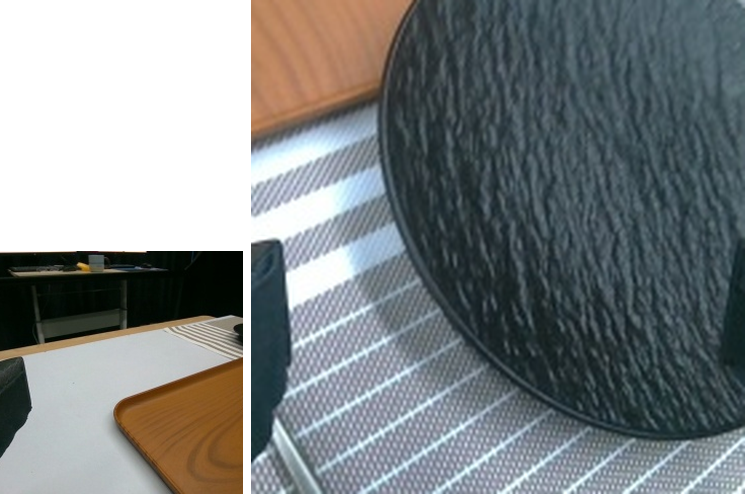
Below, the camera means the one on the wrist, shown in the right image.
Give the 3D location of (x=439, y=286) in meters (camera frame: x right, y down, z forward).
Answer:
(-0.019, 0.012, 0.181)

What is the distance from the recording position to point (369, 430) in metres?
0.19

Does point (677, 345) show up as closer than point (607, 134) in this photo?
Yes

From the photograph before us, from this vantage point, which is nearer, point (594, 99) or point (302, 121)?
point (302, 121)

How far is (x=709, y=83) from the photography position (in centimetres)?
26.6

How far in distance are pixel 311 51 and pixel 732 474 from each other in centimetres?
23.0

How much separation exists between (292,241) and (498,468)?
105 millimetres

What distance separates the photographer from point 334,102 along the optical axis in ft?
0.67

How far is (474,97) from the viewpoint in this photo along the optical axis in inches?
8.47

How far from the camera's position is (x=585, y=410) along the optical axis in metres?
0.19

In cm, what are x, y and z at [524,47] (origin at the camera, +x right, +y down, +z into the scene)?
(1.0, -8.0, 23.1)

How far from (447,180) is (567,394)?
81mm

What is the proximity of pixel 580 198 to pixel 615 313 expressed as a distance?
0.150ft

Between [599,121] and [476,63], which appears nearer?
[476,63]

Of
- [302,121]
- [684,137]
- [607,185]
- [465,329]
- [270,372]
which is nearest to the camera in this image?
[270,372]

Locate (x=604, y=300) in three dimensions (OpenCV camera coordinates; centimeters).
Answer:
(3.9, 1.9, 21.7)

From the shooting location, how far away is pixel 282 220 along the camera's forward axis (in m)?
0.20

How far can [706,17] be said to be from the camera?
269 mm

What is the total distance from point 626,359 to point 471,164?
0.289ft

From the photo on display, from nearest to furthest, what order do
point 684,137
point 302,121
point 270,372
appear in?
point 270,372 < point 302,121 < point 684,137

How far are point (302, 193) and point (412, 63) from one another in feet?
0.20

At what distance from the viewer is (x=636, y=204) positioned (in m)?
0.24

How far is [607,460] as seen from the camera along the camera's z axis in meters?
0.21
